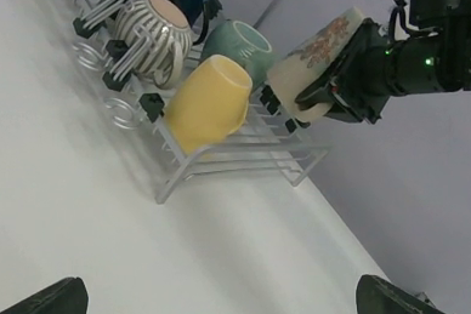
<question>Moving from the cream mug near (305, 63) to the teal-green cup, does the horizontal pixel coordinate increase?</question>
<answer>no</answer>
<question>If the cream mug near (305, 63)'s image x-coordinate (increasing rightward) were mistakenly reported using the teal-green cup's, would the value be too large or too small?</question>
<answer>too small</answer>
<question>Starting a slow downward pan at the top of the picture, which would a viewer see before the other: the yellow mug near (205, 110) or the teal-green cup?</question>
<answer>the teal-green cup</answer>
